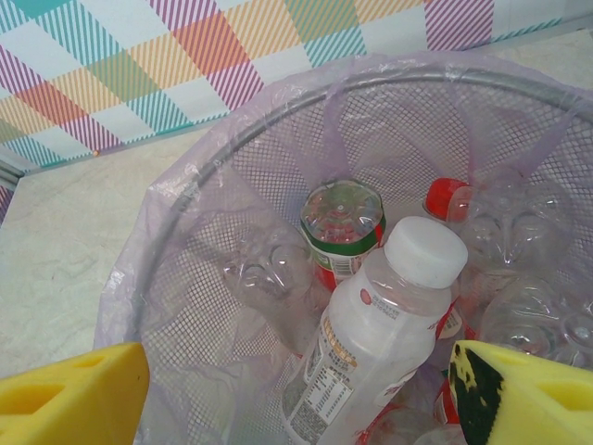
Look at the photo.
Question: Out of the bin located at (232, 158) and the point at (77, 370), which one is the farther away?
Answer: The bin located at (232, 158)

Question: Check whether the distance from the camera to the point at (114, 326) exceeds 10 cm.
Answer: Yes

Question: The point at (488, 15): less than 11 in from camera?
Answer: No

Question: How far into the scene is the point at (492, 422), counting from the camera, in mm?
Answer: 75 mm

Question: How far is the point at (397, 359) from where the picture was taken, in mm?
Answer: 178 mm

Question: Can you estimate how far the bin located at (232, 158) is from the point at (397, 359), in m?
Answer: 0.144 m

